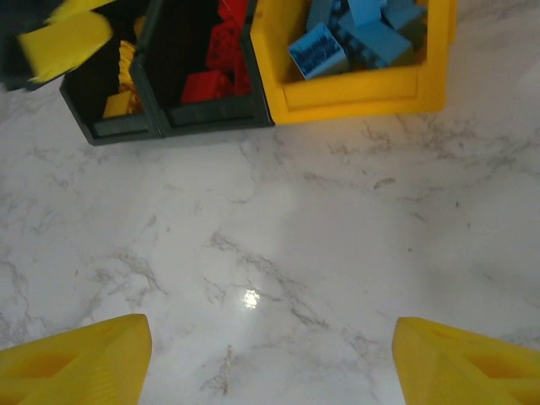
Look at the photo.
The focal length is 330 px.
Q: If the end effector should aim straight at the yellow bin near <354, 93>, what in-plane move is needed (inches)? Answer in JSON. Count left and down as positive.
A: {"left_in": -2.2, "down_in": -1.9}
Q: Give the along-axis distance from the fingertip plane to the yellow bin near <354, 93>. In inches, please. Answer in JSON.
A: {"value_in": 6.5}
